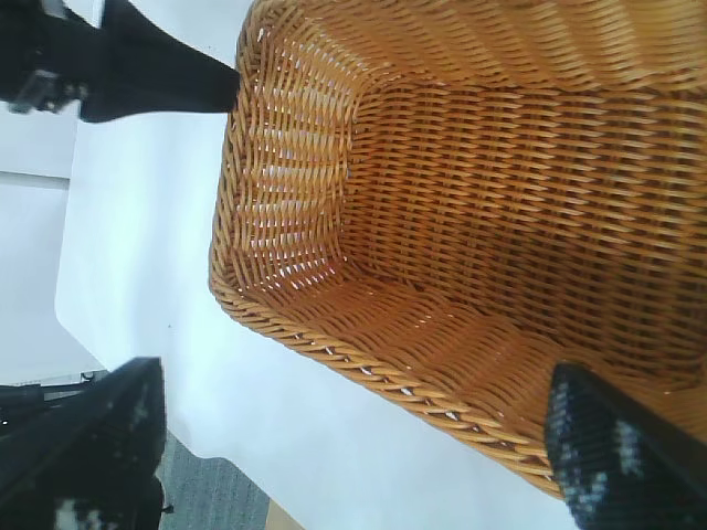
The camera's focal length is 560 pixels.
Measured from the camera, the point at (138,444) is 10.7 centimeters away.
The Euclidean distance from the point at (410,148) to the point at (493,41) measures 8.8 centimeters.
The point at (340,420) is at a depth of 37.5 centimeters.
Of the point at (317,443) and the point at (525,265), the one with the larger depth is the point at (317,443).
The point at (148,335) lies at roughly 54.2 centimeters from the camera.
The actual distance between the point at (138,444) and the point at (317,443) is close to 29.7 centimeters.
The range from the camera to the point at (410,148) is 34.0 centimeters.
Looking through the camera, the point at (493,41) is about 26.6 centimeters away.
